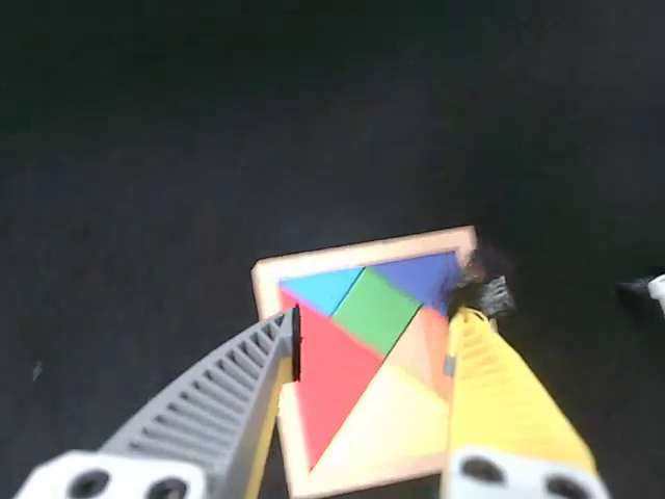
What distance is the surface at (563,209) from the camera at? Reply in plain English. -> From the lens, the surface at (563,209) is about 26.2cm away.
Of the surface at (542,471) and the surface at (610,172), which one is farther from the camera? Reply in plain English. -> Of the two, the surface at (610,172) and the surface at (542,471), the farther is the surface at (610,172).
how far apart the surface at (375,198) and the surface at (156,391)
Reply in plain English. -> The surface at (156,391) lies at a distance from the surface at (375,198) of about 15.3cm.
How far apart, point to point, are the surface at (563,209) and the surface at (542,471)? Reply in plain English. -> From the surface at (563,209) to the surface at (542,471) it is 22.1cm.
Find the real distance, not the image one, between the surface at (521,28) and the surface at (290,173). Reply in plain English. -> As the crow flies, the surface at (521,28) to the surface at (290,173) is 15.8cm.
